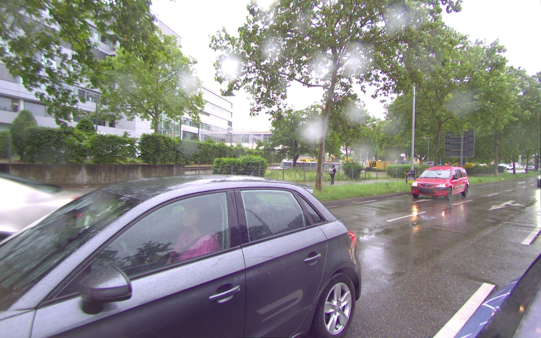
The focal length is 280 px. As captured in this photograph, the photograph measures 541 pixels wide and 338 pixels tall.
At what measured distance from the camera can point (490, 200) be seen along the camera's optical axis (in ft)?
41.8

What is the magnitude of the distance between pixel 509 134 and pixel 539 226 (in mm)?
46541

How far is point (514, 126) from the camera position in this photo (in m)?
36.5

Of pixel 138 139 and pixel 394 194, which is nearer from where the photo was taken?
pixel 394 194

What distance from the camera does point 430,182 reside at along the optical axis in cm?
1361

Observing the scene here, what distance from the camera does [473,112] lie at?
23119mm

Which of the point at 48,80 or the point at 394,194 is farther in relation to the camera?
the point at 394,194

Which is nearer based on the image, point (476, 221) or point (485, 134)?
point (476, 221)

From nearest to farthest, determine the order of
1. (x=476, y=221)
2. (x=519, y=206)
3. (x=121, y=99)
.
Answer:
(x=476, y=221) < (x=519, y=206) < (x=121, y=99)

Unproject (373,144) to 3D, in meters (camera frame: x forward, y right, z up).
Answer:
(48.91, 18.62, 3.66)

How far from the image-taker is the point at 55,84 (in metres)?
7.81

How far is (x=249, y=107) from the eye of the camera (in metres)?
14.0

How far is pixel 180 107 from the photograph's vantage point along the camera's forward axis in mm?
28578

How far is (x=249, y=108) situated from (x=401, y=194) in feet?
30.6

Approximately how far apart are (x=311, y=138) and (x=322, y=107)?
1686cm

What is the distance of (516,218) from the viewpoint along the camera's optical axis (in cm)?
822

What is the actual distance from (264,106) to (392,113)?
16.7 meters

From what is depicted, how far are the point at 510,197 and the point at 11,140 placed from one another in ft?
83.5

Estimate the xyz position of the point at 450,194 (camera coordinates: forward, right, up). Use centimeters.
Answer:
(1338, 878, -133)

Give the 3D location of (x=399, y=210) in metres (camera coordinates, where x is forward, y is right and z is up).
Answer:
(9.65, 4.59, -1.50)

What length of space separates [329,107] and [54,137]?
14966 millimetres

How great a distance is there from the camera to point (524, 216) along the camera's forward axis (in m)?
8.68

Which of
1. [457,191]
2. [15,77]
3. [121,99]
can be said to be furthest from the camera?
[121,99]
